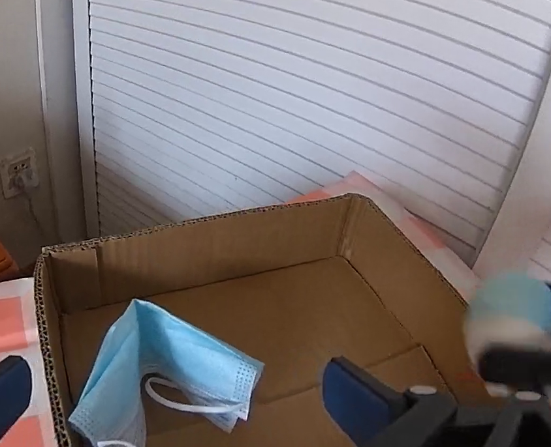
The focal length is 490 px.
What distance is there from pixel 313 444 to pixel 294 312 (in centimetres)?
11.2

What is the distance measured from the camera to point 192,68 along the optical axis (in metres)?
0.674

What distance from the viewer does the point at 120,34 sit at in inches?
29.01

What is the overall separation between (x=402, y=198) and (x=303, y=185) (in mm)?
141

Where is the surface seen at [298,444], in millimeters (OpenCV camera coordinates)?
(18, 132, 272)

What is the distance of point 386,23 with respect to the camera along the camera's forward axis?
474mm

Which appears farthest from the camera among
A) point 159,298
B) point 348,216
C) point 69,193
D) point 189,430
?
point 69,193

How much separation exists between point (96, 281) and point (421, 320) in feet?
0.775

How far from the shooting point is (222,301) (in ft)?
1.188

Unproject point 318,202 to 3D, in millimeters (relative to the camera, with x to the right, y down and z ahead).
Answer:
(34, -17, 381)

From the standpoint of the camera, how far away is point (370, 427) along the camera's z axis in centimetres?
11.3

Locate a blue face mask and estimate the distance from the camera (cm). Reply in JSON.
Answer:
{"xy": [164, 364], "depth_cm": 27.3}

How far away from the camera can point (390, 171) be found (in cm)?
54.7

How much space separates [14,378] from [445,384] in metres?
0.293

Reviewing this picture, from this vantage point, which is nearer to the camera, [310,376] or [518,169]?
[310,376]

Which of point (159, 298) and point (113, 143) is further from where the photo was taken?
point (113, 143)

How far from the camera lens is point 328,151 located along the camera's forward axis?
0.591 metres

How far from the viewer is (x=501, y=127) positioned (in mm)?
444
